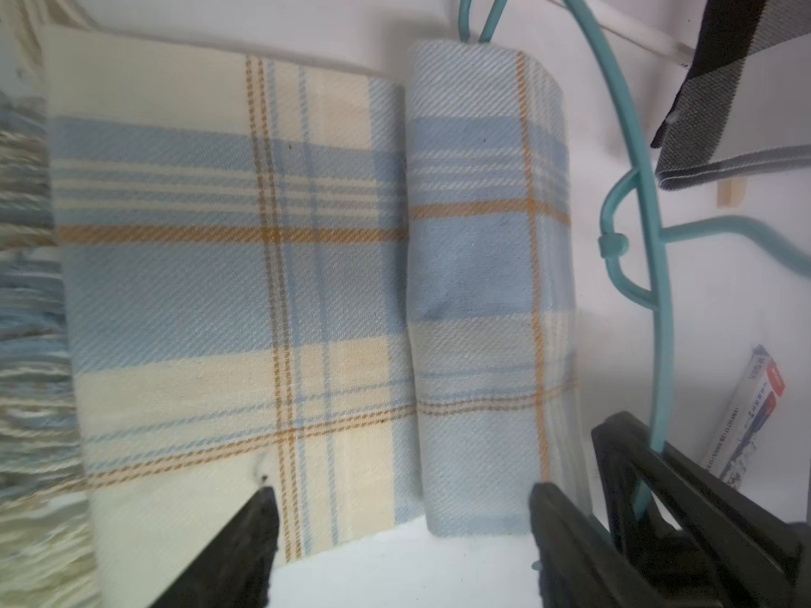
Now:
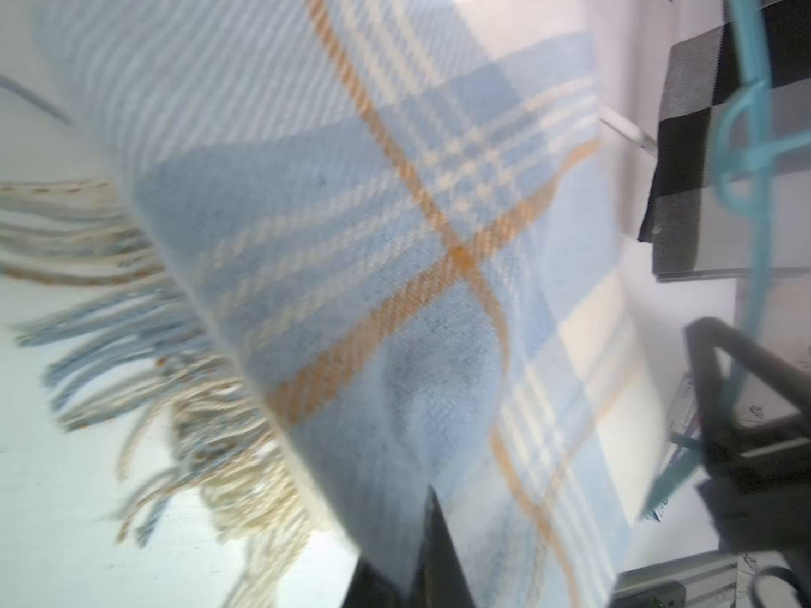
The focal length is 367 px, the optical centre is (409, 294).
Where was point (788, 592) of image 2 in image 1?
out of view
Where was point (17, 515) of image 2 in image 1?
out of view
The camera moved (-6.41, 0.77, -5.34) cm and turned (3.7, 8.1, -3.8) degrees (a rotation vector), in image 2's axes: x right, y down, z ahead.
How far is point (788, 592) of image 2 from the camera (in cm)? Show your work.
In image 1: out of view, so can't triangulate
Depth ≈ 17.6 cm
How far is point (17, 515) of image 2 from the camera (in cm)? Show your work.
In image 1: out of view, so can't triangulate
Depth ≈ 16.3 cm
